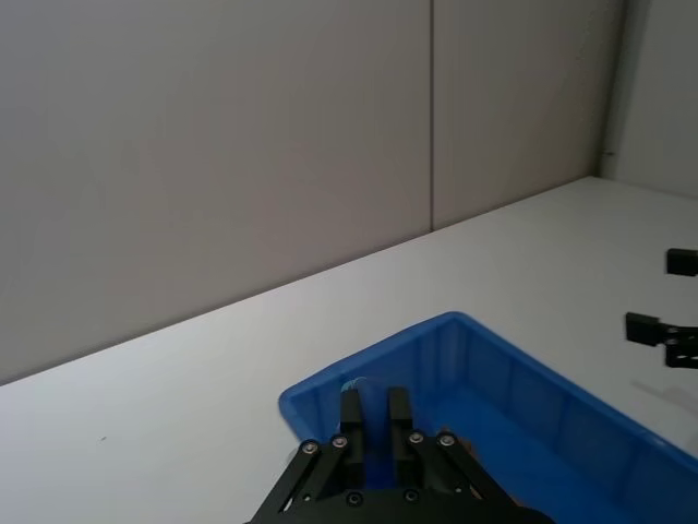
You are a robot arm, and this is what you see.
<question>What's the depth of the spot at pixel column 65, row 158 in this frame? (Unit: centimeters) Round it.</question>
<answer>41 centimeters from the camera.</answer>
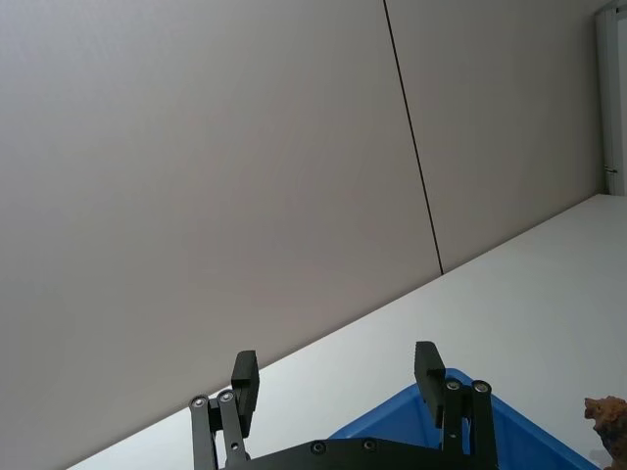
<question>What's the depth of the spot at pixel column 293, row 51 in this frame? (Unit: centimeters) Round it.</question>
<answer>53 centimeters from the camera.</answer>
